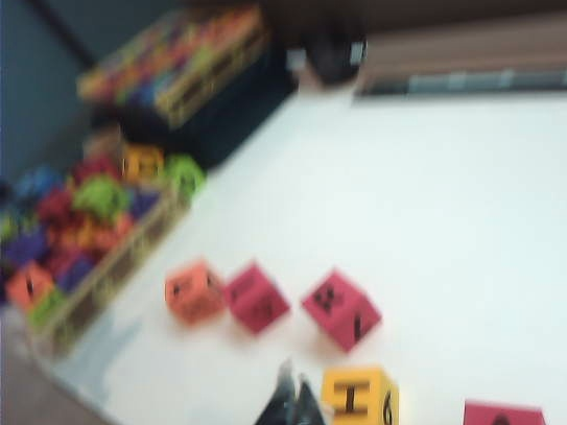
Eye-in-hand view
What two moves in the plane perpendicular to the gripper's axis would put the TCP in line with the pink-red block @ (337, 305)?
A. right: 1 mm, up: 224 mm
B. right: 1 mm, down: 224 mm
B.
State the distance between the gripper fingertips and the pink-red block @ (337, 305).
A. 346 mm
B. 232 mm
A.
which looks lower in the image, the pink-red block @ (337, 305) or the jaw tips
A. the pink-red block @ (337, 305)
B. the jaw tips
B.
